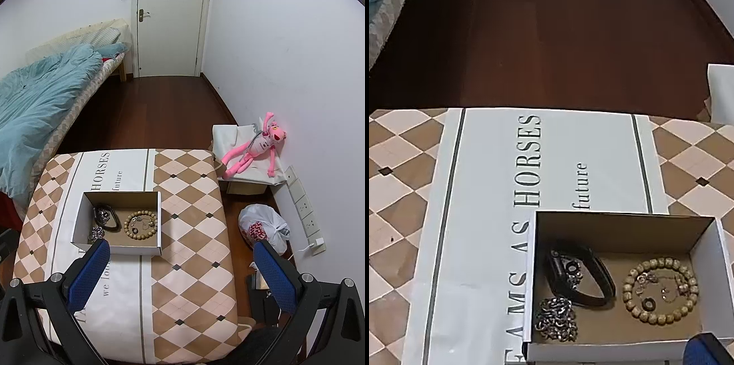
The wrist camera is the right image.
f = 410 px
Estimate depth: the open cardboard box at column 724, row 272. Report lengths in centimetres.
The open cardboard box at column 724, row 272 sits about 33.9 centimetres away.
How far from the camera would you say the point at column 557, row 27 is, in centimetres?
Its depth is about 149.5 centimetres.
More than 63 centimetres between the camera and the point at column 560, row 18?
yes
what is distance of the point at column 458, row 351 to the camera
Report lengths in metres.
It's roughly 0.345 metres from the lens.
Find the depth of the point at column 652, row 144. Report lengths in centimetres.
The depth is 51.8 centimetres.
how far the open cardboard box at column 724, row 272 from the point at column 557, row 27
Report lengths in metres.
1.345 metres
